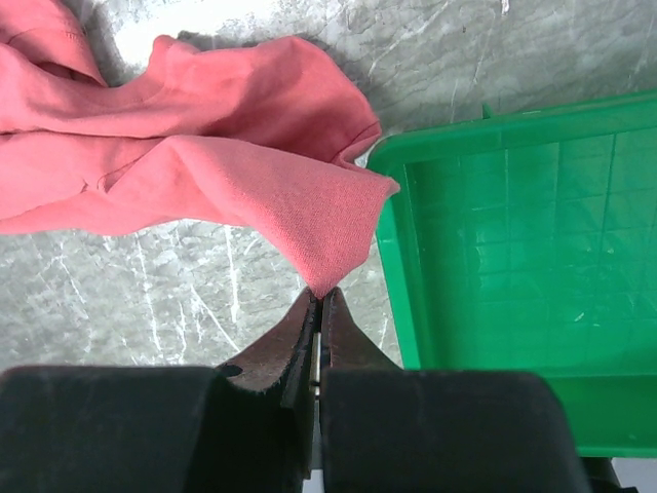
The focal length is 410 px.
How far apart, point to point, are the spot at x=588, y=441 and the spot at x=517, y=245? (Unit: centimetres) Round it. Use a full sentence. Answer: Going straight from the spot at x=588, y=441 to the spot at x=517, y=245 covers 17 centimetres.
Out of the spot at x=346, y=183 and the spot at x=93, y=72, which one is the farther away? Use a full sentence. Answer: Between the spot at x=346, y=183 and the spot at x=93, y=72, the one lying at greater depth is the spot at x=93, y=72.
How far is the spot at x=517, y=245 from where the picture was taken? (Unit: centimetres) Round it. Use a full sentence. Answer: The spot at x=517, y=245 appears at a camera distance of 27 centimetres.
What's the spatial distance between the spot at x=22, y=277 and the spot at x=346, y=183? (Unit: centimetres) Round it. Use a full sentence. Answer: As the crow flies, the spot at x=22, y=277 to the spot at x=346, y=183 is 37 centimetres.
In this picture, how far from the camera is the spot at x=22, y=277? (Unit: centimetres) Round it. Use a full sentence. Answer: The distance from the camera to the spot at x=22, y=277 is 37 centimetres.
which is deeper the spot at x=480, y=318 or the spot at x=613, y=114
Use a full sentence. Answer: As for the spot at x=480, y=318 and the spot at x=613, y=114, the farther away is the spot at x=480, y=318.
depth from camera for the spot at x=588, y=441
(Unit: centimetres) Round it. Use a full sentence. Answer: Measured from the camera, the spot at x=588, y=441 is 31 centimetres away.
